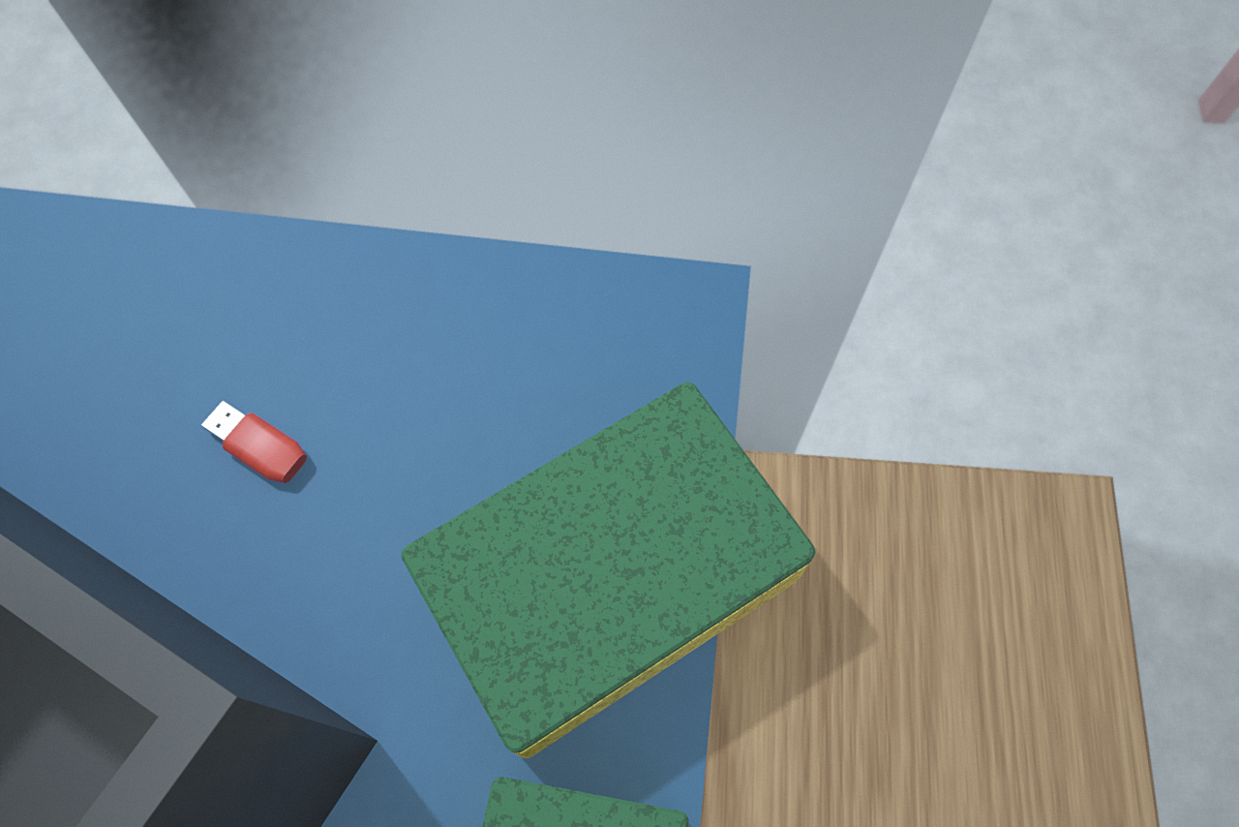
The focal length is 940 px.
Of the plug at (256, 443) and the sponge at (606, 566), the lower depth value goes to the sponge.
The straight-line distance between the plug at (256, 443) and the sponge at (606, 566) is 14.2 cm.
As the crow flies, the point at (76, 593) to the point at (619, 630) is 14.8 cm.
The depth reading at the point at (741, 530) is 30.3 cm.
